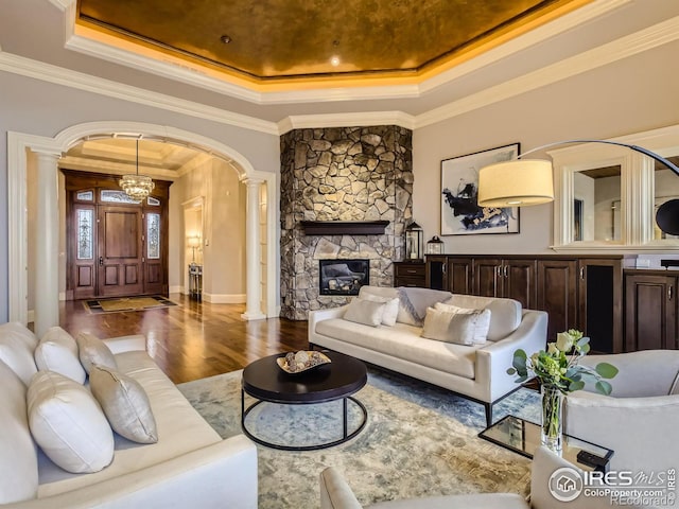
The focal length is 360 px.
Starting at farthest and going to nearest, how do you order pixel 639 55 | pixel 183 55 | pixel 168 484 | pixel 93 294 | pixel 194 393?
pixel 93 294 > pixel 183 55 > pixel 639 55 > pixel 194 393 > pixel 168 484

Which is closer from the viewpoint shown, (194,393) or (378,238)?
(194,393)

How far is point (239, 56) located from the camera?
483 cm

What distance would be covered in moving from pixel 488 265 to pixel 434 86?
8.55ft

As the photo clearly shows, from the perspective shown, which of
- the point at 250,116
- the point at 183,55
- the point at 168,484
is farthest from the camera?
the point at 250,116

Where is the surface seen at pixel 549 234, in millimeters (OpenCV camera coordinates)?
(2627, -246, 4559)

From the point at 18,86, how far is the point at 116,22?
1421 millimetres

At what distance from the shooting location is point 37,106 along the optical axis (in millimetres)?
4379

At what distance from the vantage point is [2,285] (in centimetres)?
417

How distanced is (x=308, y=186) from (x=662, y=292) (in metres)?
4.84

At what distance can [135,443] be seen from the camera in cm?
151

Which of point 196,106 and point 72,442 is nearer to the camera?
point 72,442

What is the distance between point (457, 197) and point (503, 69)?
70.3 inches

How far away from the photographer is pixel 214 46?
4.58m

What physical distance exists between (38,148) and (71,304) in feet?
16.1

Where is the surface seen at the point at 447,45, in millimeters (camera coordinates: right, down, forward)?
(1362, -2650, 4598)

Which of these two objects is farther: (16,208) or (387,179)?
(387,179)

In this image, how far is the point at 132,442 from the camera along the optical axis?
151 centimetres

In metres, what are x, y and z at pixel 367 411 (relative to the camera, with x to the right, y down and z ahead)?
(0.22, 1.22, 2.80)

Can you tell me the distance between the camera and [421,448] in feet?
7.55

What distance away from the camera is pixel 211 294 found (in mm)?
8398

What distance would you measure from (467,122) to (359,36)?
6.84 feet

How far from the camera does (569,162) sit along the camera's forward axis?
171 inches
